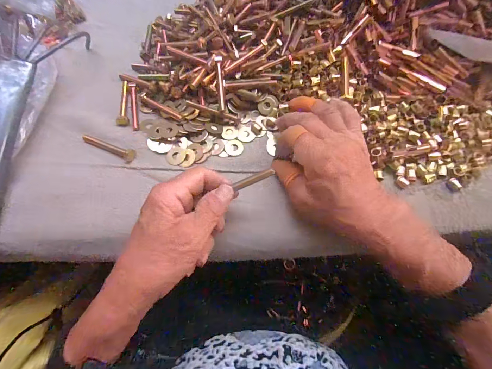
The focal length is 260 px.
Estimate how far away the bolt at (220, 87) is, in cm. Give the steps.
Edge pixels: (218, 55), (222, 112)
Physical size ~ 6.5 cm
Size in pixels = sqrt((222 - 218)**2 + (112 - 55)**2) = 57 px
Distance from the camera = focal length * physical size / size in pixels = 260 * 6.5 / 57 = 29.6 cm
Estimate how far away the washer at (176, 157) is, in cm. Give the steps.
Edge pixels: (166, 156), (186, 156)
Physical size ~ 2.2 cm
Size in pixels = 186 - 166 = 20 px
Distance from the camera = focal length * physical size / size in pixels = 260 * 2.2 / 20 = 28.6 cm
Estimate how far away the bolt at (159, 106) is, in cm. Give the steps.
Edge pixels: (140, 96), (183, 120)
Physical size ~ 5.8 cm
Size in pixels = sqrt((183 - 140)**2 + (120 - 96)**2) = 49 px
Distance from the camera = focal length * physical size / size in pixels = 260 * 5.8 / 49 = 30.8 cm
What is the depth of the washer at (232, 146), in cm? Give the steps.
Edge pixels: (224, 148), (243, 148)
Physical size ~ 2.2 cm
Size in pixels = 243 - 224 = 19 px
Distance from the camera = focal length * physical size / size in pixels = 260 * 2.2 / 19 = 30.1 cm
